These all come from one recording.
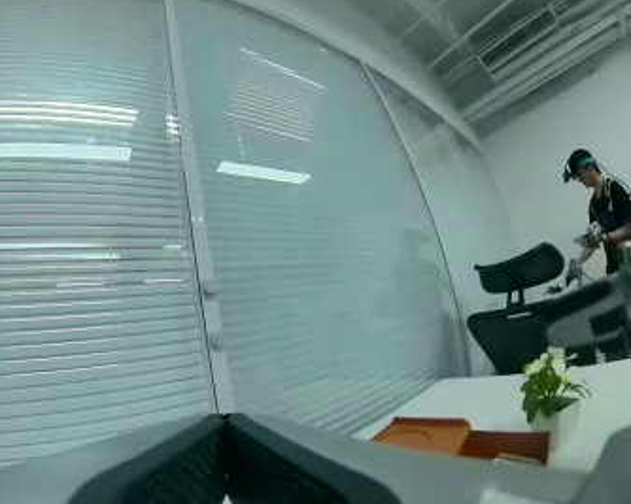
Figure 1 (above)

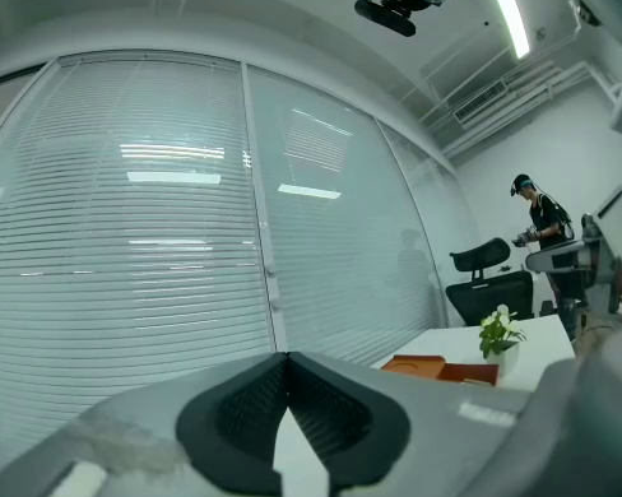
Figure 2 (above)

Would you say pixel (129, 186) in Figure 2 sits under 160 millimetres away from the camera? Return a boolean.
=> False
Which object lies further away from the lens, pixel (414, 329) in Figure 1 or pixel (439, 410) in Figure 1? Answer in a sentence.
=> Depth comparison of pixel (414, 329) in Figure 1 and pixel (439, 410) in Figure 1: the farther is pixel (414, 329) in Figure 1.
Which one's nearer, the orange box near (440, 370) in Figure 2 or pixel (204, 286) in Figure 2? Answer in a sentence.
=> Of the orange box near (440, 370) in Figure 2 and pixel (204, 286) in Figure 2, nearest the camera position is the orange box near (440, 370) in Figure 2.
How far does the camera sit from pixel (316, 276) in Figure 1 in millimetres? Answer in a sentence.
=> The depth at pixel (316, 276) in Figure 1 is 706 millimetres.
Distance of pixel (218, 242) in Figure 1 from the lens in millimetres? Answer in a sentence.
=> Pixel (218, 242) in Figure 1 appears at a camera distance of 552 millimetres.
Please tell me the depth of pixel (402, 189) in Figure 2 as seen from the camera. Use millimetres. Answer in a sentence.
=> By my estimate, pixel (402, 189) in Figure 2 is 1172 millimetres from the camera.
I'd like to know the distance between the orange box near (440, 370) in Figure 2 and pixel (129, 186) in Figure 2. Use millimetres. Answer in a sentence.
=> In the real scene, the orange box near (440, 370) in Figure 2 and pixel (129, 186) in Figure 2 are separated by 896 millimetres, point to point.
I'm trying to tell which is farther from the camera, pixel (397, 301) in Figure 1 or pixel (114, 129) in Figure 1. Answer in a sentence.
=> As for pixel (397, 301) in Figure 1 and pixel (114, 129) in Figure 1, the farther away is pixel (397, 301) in Figure 1.
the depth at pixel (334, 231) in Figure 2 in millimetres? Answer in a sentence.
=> From the lens, pixel (334, 231) in Figure 2 is about 727 millimetres away.
